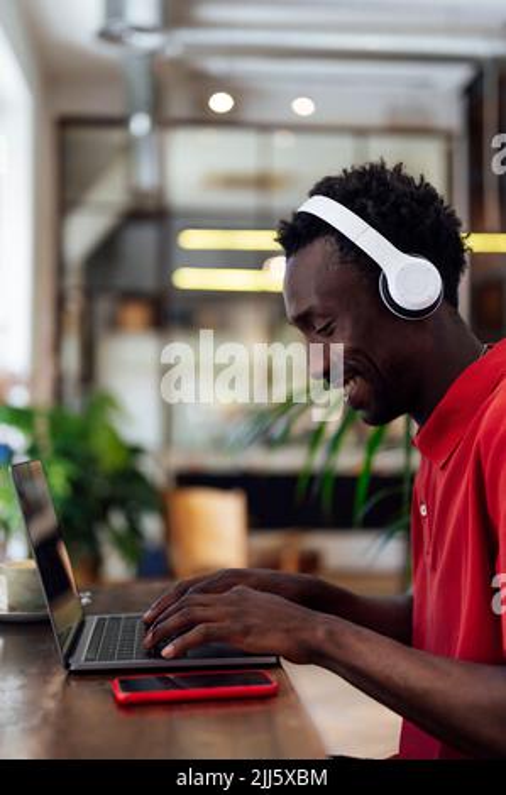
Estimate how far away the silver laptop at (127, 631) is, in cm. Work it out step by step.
Edge pixels: (15, 463), (262, 666)
True size across the view ≈ 34.7 cm
Size in the image = √((262 − 15)² + (666 − 463)²) = 320 px
Focal length ≈ 1000 px
Distance = focal length × true size ÷ size in the image = 1000 × 34.7 ÷ 320 = 108.4 cm
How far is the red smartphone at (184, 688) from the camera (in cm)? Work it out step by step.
Edge pixels: (112, 691), (277, 682)
True size across the view ≈ 14.7 cm
Size in the image = √((277 − 112)² + (691 − 682)²) = 165 px
Distance = focal length × true size ÷ size in the image = 1000 × 14.7 ÷ 165 = 89.1 cm
